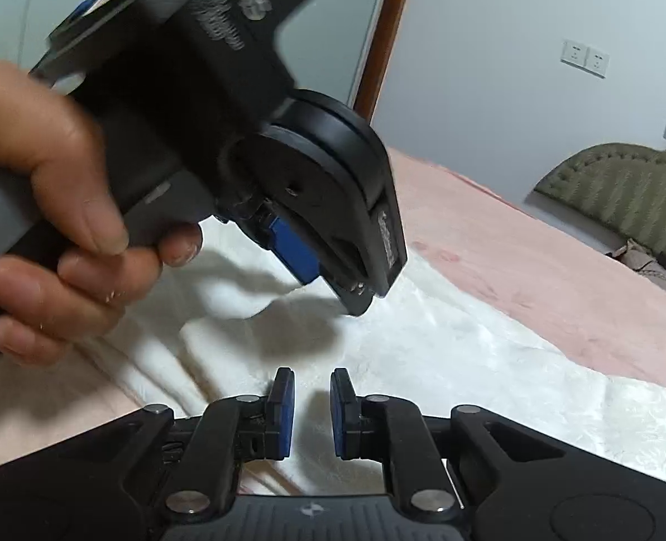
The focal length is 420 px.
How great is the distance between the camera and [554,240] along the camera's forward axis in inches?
25.01

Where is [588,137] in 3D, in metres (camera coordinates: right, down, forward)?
(0.948, -0.497, 1.282)

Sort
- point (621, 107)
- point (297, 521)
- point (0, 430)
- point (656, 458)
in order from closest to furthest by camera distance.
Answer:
point (297, 521)
point (0, 430)
point (656, 458)
point (621, 107)

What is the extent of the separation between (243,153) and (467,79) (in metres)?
1.662

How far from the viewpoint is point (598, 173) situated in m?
1.257

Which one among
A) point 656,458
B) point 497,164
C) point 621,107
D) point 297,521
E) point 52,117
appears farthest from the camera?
point 497,164

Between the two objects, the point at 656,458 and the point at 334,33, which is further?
the point at 334,33

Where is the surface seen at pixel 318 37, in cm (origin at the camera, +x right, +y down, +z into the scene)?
(-4.5, -84.6, 134.8)

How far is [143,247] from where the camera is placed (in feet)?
0.457

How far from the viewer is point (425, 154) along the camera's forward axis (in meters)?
1.682

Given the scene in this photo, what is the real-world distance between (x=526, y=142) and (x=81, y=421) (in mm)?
1637

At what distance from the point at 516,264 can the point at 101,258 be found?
0.465 m

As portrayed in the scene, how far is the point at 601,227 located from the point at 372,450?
1.582 m

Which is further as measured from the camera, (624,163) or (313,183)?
(624,163)

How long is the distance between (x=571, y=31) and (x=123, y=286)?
5.659ft

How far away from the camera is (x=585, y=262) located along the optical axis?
59.1cm

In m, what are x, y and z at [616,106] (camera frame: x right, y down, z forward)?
(1.045, -0.608, 1.189)

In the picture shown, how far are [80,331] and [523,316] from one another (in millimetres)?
358

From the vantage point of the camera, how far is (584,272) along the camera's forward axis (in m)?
0.544

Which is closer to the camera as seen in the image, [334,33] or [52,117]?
[52,117]

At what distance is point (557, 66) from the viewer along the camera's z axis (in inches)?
50.45

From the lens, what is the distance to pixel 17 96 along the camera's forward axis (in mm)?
85

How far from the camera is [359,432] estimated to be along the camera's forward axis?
0.305 ft
